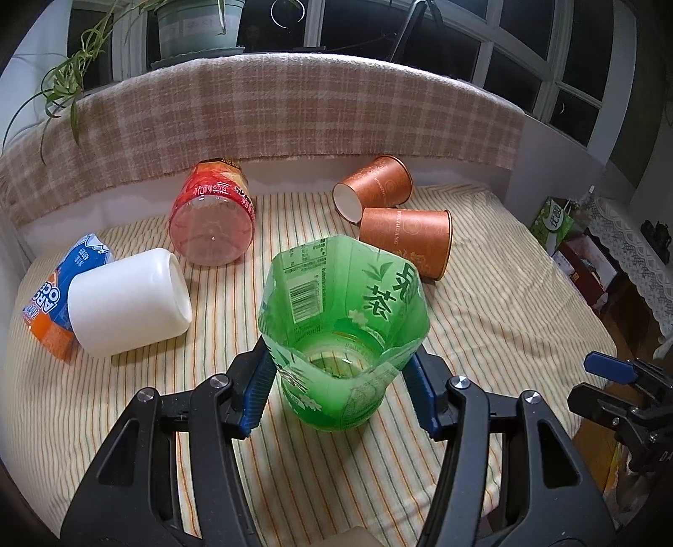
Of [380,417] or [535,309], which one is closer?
[380,417]

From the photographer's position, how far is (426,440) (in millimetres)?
150

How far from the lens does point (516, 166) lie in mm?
441

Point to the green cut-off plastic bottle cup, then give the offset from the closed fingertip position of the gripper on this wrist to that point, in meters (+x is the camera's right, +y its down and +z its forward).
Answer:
(343, 320), offset (0.004, -0.007, 0.003)

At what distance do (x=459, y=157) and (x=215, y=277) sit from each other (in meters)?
0.409

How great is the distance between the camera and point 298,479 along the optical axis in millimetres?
125

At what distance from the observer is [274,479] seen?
0.123m

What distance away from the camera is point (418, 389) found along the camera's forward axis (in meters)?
0.082

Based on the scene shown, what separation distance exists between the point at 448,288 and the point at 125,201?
422 mm

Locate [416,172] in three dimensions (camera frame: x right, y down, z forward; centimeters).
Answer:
(12.8, -15.2, 38.5)

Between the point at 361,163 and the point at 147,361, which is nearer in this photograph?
the point at 147,361

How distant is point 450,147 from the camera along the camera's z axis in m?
0.358

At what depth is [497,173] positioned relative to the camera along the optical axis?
442mm

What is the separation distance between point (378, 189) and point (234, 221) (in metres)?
0.165

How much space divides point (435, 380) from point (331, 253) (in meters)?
0.066

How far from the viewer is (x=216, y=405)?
64 mm

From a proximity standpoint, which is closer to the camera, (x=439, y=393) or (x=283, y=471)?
(x=439, y=393)

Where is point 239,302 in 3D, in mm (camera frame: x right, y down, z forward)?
(-88, 32, 220)
